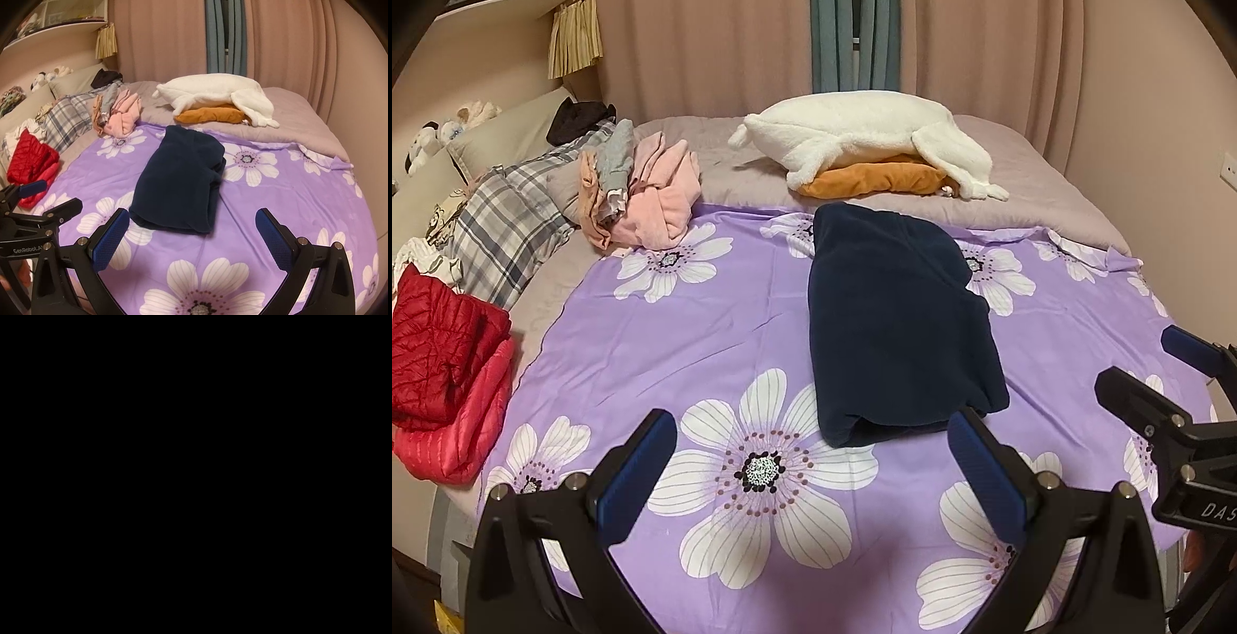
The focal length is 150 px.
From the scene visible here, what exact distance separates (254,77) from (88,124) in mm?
1411

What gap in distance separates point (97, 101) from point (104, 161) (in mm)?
388

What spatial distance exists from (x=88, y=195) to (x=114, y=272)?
10.86 inches

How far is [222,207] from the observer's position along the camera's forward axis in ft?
1.167

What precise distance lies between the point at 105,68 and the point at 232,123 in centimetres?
157.2

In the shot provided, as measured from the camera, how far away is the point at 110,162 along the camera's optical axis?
52.6cm

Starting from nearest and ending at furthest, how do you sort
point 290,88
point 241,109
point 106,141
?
point 241,109 < point 106,141 < point 290,88

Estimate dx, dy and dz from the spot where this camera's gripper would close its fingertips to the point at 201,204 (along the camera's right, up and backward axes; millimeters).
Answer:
(16, -37, -148)

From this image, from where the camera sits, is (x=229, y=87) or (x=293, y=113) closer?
(x=229, y=87)

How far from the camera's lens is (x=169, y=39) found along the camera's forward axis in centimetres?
101.2

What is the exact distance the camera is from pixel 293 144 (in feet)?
1.707

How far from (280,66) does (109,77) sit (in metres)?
1.614

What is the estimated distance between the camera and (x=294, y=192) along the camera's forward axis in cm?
36.4

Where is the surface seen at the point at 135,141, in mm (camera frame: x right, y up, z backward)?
(-265, 117, -652)

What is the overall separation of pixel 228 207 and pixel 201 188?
0.361ft

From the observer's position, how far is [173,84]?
0.614 metres

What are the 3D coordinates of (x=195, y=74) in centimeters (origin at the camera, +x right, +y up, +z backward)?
(2.7, 86.2, -120.9)

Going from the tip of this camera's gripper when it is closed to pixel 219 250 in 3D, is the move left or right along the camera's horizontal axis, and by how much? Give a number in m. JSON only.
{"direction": "right", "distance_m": 0.054}

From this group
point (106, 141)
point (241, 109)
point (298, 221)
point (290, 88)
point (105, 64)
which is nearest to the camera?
point (298, 221)

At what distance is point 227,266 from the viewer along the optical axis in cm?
23.9

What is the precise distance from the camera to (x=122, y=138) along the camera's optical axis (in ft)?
2.219

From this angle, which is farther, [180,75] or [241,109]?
[180,75]

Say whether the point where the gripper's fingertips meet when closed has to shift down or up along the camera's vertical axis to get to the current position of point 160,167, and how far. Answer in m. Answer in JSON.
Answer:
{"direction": "up", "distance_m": 0.034}

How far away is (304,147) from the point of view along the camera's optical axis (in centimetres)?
51.1

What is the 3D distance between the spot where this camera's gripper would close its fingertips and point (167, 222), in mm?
183

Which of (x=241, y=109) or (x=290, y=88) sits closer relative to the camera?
(x=241, y=109)

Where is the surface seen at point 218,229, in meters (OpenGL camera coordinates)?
(0.057, -0.142, -0.308)
